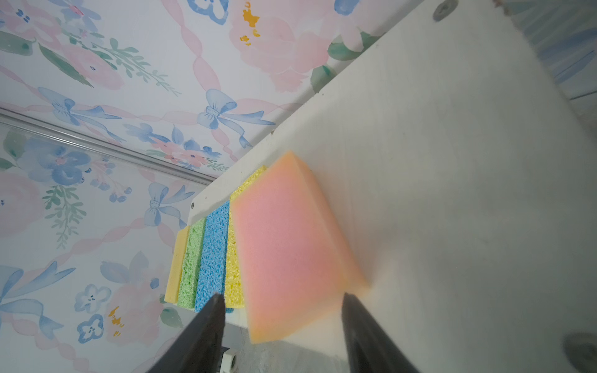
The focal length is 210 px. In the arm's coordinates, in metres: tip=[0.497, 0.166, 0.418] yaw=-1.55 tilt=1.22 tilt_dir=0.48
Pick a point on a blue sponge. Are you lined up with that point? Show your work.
Blue sponge: pixel (212, 269)
Where the gripper would land if it went straight down: (350, 308)
Offset right in the image ~ -0.178 m
Offset up in the image ~ 0.045 m
Image right, in the arm's axes = (cos(yaw), sin(yaw)) = (cos(-1.55), sin(-1.55)) = (0.021, -1.000)
Image up, in the arm's axes = (-sin(yaw), cos(yaw)) = (1.000, 0.021)
Move = offset right * image right + offset up * image up = -0.178 * (0.021, -1.000) + 0.045 * (1.000, 0.021) = (0.041, 0.179) m
Target = tip + move = (0.497, 0.166) + (0.041, 0.179) = (0.538, 0.345) m
Distance to move = sqrt(0.041**2 + 0.179**2) = 0.184 m
Lined up (within 0.02 m)? 0.184 >= 0.02, so no
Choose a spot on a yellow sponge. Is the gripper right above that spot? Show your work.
Yellow sponge: pixel (171, 297)
Where the gripper would land if it went straight down: (350, 308)
Offset right in the image ~ -0.322 m
Offset up in the image ~ 0.025 m
Image right, in the arm's axes = (cos(yaw), sin(yaw)) = (cos(-1.55), sin(-1.55)) = (0.021, -1.000)
Image up, in the arm's axes = (-sin(yaw), cos(yaw)) = (1.000, 0.021)
Move = offset right * image right + offset up * image up = -0.322 * (0.021, -1.000) + 0.025 * (1.000, 0.021) = (0.018, 0.323) m
Target = tip + move = (0.497, 0.166) + (0.018, 0.323) = (0.515, 0.489) m
Distance to move = sqrt(0.018**2 + 0.323**2) = 0.324 m
Lined up (within 0.02 m)? 0.324 >= 0.02, so no
